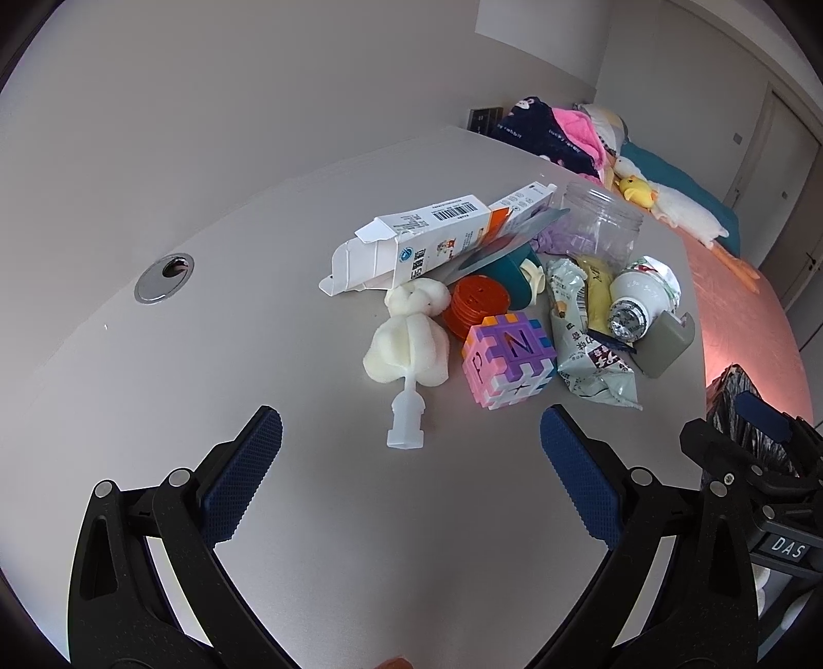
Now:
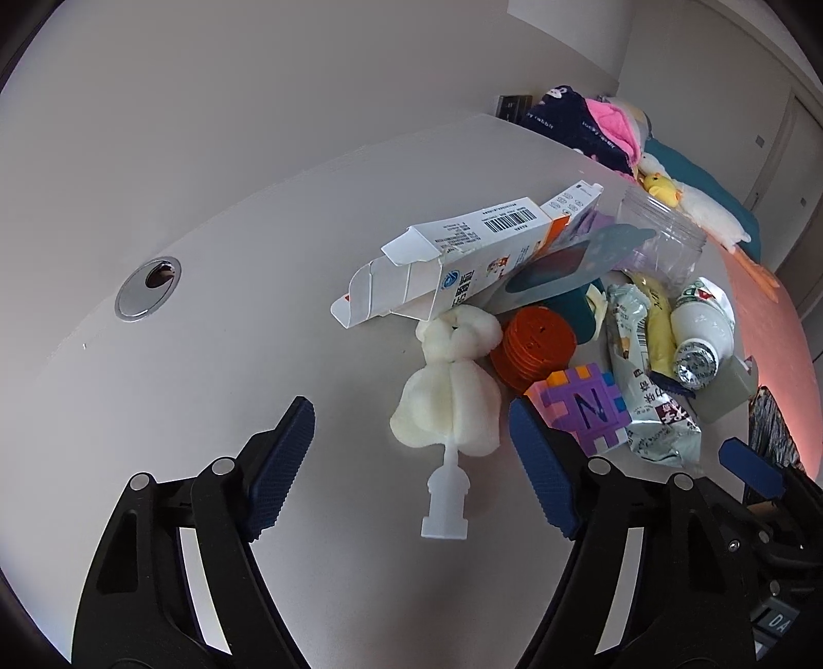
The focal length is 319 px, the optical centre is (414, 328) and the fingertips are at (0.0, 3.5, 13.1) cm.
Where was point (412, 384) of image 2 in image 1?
[379, 330]
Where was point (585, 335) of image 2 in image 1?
[520, 297]
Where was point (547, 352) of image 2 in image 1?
[483, 306]
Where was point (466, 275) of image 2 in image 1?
[419, 252]
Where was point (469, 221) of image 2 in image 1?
[421, 213]
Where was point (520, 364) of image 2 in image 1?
[463, 316]
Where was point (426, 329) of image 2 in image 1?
[391, 294]
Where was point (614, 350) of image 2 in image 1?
[552, 313]
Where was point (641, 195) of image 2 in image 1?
[582, 188]
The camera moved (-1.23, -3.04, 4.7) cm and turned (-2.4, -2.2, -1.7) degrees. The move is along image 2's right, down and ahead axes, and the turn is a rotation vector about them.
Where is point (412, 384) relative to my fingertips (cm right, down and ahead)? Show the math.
In image 1: (379, 330)
Lens distortion: small
Corrected for the turn = (379, 330) rotated by (2.4, 2.2, 1.7) degrees = (391, 316)
Parallax in y = 316 - 384 = -68 px
Pixels from centre = 316 - 328 = -12 px
Depth = (focal length * move down - pixels from centre * move ahead) / parallax = (319 * (-3.04) - (-12) * 4.7) / (-68) = (-969.76 - (-56.4)) / (-68) = -913.36 / (-68) = 13.4 cm
Right of the camera = (x - centre x) * depth / focal length = (412 - 414) * 13.4 / 319 = -0.1 cm
Down from the camera = (y - centre y) * depth / focal length = (384 - 328) * 13.4 / 319 = 2.4 cm
Offset = (right, down, depth) - fingertips = (-0.1, 2.4, 13.4) - (0.0, 3.5, 13.1) = (-0.1, -1.1, 0.3) cm
Between the fingers? maybe
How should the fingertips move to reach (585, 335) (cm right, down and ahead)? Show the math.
In image 1: (520, 297)
Lens distortion: too large to triangulate
Depth ≈ 16.7 cm
Right of the camera ≈ 10.0 cm
Down from the camera ≈ 0.4 cm
Offset = (right, down, depth) - fingertips = (10.0, 0.4, 16.7) - (0.0, 3.5, 13.1) = (10.0, -3.1, 3.6) cm
Between the fingers? no
